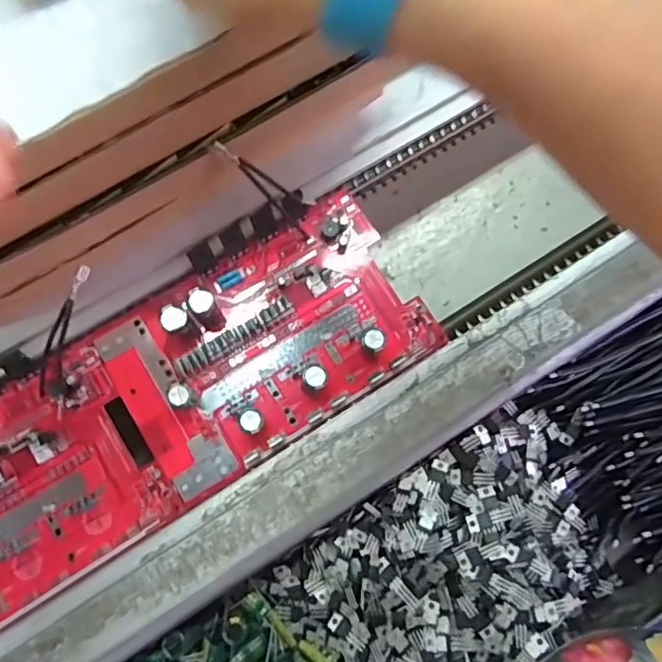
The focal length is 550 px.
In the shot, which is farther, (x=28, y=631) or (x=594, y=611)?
(x=594, y=611)

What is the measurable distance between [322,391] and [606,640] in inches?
7.81

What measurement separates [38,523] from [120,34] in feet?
0.916

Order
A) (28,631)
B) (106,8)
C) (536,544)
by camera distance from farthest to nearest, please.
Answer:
(536,544), (28,631), (106,8)

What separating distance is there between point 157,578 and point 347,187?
11.01 inches

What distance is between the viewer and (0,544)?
328 mm

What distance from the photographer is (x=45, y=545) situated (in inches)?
13.01

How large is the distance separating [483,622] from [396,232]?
1.016ft

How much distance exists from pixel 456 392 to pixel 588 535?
0.139m

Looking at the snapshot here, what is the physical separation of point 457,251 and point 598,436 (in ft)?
0.636

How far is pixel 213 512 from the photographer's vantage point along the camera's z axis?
1.086 ft

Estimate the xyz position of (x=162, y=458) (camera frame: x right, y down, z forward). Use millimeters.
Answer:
(-106, 80, 344)

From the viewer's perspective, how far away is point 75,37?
0.249 meters

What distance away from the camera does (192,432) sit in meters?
0.348

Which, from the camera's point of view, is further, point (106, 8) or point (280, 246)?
point (280, 246)

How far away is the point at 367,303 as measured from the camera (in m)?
0.372

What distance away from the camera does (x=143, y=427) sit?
34.7cm

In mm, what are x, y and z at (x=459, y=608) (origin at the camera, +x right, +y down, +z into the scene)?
(77, 167, 331)

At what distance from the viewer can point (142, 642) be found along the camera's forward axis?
1.035 ft

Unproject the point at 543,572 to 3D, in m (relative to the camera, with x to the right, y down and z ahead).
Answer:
(0.133, 0.151, 0.344)

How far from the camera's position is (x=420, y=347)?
36.7 centimetres

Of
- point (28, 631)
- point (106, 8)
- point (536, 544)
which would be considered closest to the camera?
point (106, 8)

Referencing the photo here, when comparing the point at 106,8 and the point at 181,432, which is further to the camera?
the point at 181,432
